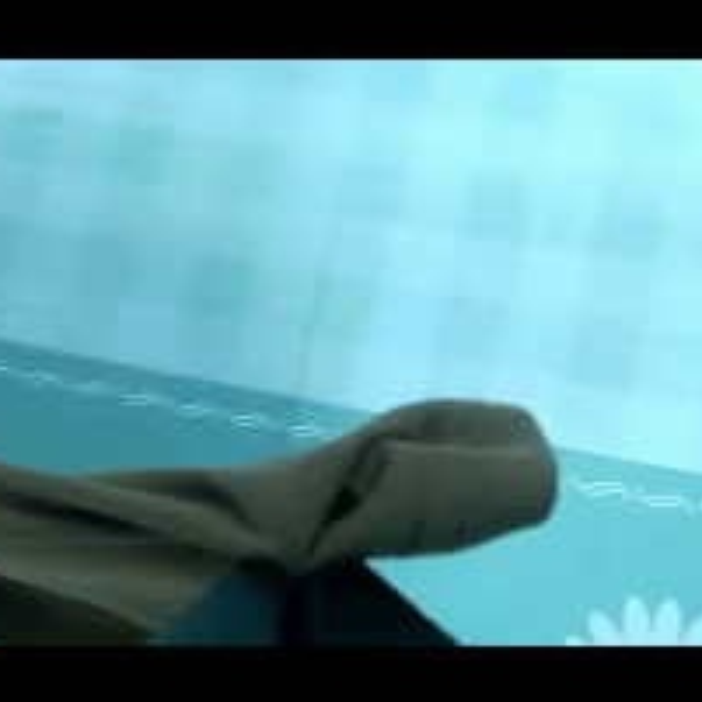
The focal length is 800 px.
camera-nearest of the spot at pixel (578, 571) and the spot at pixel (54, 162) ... The spot at pixel (578, 571).
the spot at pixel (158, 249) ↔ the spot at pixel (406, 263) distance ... 6 inches.
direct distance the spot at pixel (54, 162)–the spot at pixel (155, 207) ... 3 inches.
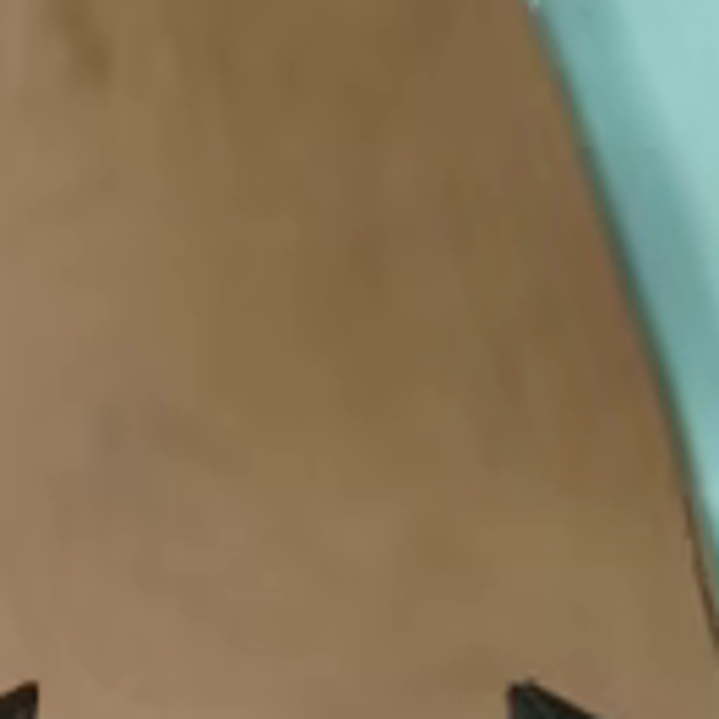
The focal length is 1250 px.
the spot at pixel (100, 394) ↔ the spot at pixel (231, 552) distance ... 2 inches.
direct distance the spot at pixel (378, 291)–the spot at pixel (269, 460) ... 2 inches.
